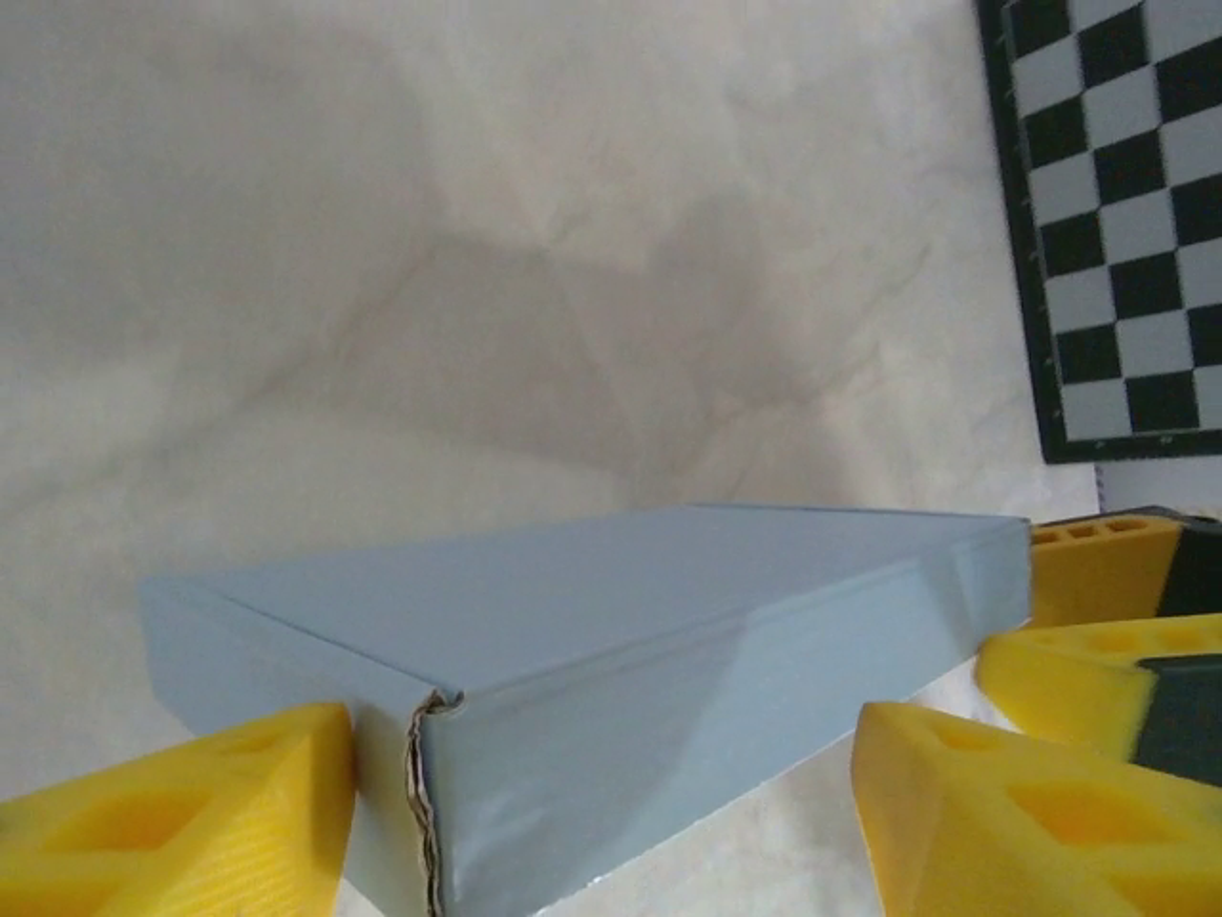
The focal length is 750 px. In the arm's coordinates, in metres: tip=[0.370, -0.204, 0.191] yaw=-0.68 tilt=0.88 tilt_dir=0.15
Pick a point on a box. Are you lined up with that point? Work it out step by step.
Box: at (632, 614)
Where the gripper would land if it went straight down: (568, 734)
Gap right in the picture: about 0.023 m
Gap up in the picture: about 0.015 m
Picture right, in the arm's axes = (cos(yaw), sin(yaw)) = (cos(-0.68), sin(-0.68)) = (0.778, -0.629)
Picture up, in the arm's axes = (-sin(yaw), cos(yaw)) = (0.629, 0.778)
Move = gap right * picture right + gap up * picture up = 0.023 * (0.778, -0.629) + 0.015 * (0.629, 0.778) = (0.027, -0.003) m
Goal = tip + move = (0.370, -0.204) + (0.027, -0.003) = (0.397, -0.207) m
Distance to move = sqrt(0.027^2 + (-0.003)^2) = 0.027 m
Lined up (within 0.02 m)? 0.027 >= 0.02, so no
